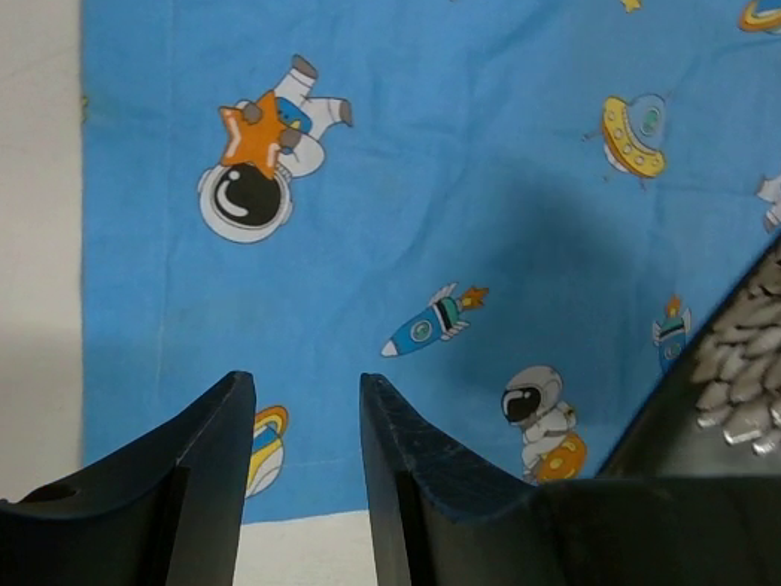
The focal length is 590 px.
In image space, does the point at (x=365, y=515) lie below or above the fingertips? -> below
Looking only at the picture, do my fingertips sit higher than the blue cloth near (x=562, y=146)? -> no
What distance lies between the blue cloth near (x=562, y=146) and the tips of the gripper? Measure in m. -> 0.205
